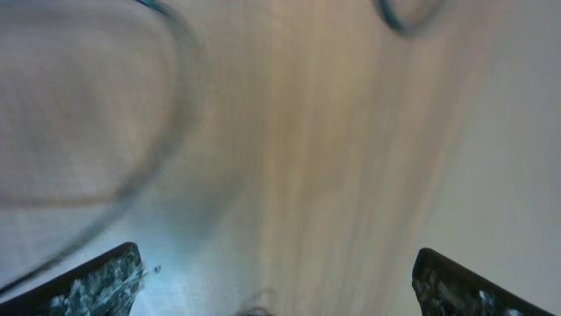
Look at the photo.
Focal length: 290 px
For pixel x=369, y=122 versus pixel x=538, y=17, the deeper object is pixel x=538, y=17.
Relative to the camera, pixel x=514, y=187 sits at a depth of 43 cm.
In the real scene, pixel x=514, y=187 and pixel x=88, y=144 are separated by 54 cm, point to point.
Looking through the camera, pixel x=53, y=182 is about 13 cm away.
